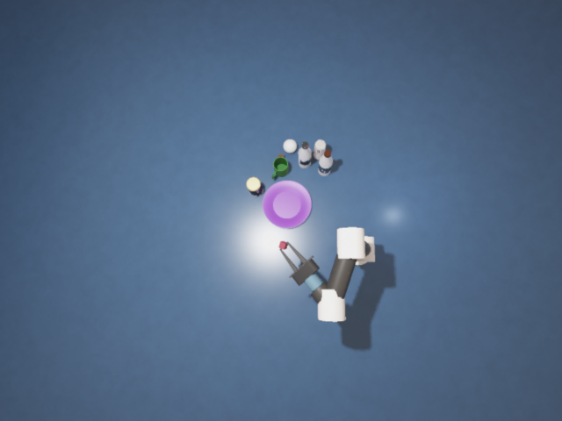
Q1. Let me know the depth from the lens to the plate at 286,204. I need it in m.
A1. 1.57 metres.

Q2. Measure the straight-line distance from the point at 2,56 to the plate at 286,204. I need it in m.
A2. 1.85 metres.

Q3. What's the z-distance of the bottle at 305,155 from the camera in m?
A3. 1.45 metres.

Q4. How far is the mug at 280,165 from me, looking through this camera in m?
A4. 1.61 metres.

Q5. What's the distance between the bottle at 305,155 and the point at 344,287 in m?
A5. 0.63 metres.

